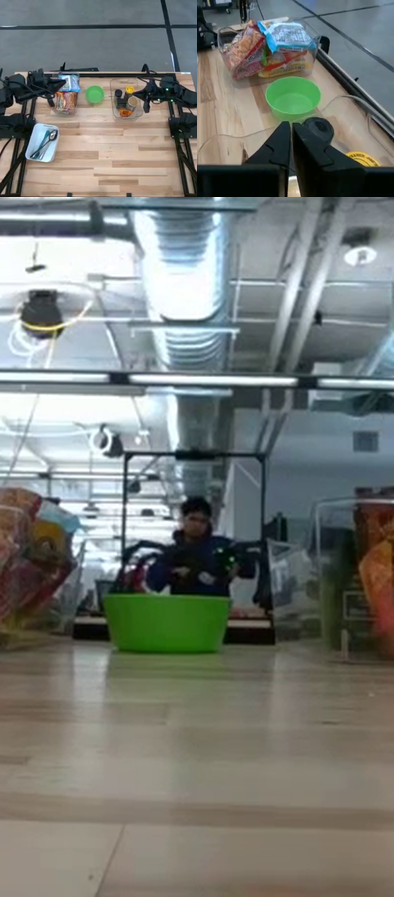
Operator: Taking the spot at column 381, row 107 as the reference, how far behind it is the spot at column 345, row 73 in depth?
Options: 8.5 centimetres | 12.9 centimetres | 3.6 centimetres | 5.5 centimetres
Robot: 8.5 centimetres
Operator: Taking the dark round lid located at column 318, row 128 as the reference, how far behind it is the spot at column 364, row 33 in depth?
Options: 115.9 centimetres | 252.3 centimetres
Robot: 252.3 centimetres
Operator: Taking the spot at column 296, row 28 as the reference, how far behind it is the spot at column 378, row 69 in depth?
Options: 166.6 centimetres | 76.1 centimetres | 364.5 centimetres | 797.6 centimetres
Robot: 166.6 centimetres
Operator: Taking the spot at column 250, row 49 as the reference, how far behind it is the spot at column 331, row 75 in depth?
Options: 18.7 centimetres | 10.7 centimetres
Robot: 10.7 centimetres
Operator: Please compute the straight-line distance between the spot at column 378, row 69 and the dark round lid located at column 318, row 128.
Options: 666.4 centimetres | 209.3 centimetres | 373.5 centimetres
Robot: 209.3 centimetres
